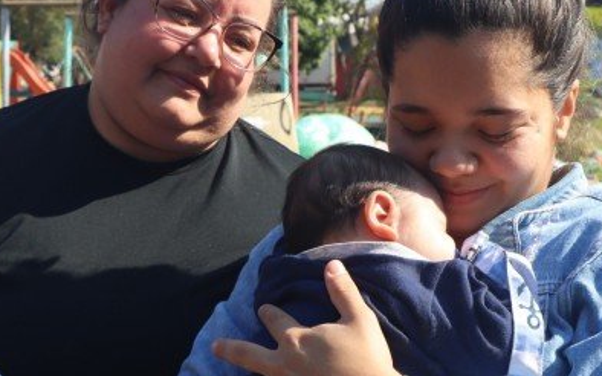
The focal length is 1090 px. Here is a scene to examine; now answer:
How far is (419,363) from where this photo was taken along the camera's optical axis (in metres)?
1.39

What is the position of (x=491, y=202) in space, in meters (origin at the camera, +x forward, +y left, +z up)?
(1.56, -0.27, -0.02)

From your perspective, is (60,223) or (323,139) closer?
(60,223)

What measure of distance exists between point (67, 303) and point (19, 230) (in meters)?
0.15

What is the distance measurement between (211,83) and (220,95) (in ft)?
0.13

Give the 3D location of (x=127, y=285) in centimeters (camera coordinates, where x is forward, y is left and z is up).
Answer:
(188, 30, -17)

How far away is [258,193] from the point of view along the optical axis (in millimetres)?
2095

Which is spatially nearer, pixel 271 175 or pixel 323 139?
pixel 271 175

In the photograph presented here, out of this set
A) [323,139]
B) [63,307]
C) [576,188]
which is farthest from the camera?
[323,139]

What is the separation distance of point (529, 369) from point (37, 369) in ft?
2.88

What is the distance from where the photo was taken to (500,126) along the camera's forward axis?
1488 millimetres

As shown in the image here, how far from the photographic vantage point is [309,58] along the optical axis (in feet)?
97.3

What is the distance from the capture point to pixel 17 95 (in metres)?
18.1

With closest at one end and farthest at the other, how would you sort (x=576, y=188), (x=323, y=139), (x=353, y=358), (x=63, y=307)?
(x=353, y=358)
(x=576, y=188)
(x=63, y=307)
(x=323, y=139)

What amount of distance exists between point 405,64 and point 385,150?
14cm

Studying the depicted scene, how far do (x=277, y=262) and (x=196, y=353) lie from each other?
9.5 inches

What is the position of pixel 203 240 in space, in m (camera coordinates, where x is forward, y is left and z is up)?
(1.97, 0.17, -0.10)

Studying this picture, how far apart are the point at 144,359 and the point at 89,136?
16.9 inches

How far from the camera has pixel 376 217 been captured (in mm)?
1499

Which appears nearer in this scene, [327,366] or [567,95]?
[327,366]

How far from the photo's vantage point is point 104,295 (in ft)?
6.13

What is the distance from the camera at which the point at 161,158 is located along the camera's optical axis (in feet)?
6.64

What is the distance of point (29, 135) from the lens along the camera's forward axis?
2.00m
